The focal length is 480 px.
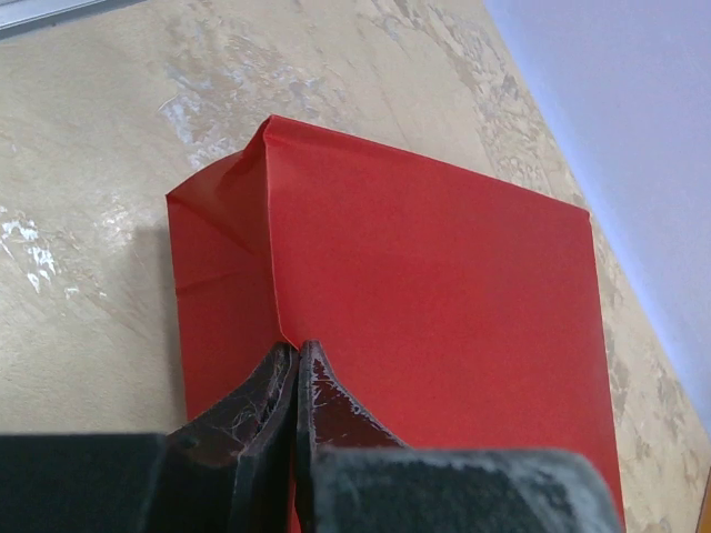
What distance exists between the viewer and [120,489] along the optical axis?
0.029 metres

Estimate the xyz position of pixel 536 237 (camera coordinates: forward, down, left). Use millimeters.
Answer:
(258, -15, -94)

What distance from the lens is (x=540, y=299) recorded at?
25.3 centimetres

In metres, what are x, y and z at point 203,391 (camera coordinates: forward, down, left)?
(0.181, 0.048, 0.059)

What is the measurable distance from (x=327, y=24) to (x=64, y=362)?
0.251 m

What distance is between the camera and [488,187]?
24.2 cm

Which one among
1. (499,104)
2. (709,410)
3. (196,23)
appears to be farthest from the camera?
(709,410)

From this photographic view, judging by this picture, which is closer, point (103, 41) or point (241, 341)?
point (241, 341)

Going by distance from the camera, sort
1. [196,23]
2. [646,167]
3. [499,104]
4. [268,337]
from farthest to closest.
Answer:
[646,167] > [499,104] > [196,23] > [268,337]

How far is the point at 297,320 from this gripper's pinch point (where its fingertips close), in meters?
0.018

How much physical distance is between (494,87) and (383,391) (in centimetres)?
32.3

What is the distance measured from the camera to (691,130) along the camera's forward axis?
415 mm

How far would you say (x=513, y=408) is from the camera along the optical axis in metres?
0.227

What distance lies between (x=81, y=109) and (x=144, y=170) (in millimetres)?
37

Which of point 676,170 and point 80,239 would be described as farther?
point 676,170

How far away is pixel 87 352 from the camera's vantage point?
0.190 metres

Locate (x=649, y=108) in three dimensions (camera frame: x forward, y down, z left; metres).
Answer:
(0.424, -0.135, -0.250)

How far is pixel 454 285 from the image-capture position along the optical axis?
215mm

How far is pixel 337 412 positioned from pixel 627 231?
19.30 inches

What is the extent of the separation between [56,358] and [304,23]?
0.237 meters

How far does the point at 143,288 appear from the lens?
0.209 meters

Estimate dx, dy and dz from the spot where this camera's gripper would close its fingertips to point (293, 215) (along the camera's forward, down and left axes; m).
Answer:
(0.022, -0.043, 0.005)

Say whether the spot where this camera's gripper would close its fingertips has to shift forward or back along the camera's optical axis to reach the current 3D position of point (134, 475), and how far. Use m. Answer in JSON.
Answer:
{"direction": "back", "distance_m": 0.117}

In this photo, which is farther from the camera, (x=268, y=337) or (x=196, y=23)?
(x=196, y=23)

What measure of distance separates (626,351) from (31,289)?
482mm

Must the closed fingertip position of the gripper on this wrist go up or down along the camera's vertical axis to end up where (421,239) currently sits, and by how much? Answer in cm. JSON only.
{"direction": "up", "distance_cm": 3.7}

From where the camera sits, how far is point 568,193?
45.5cm
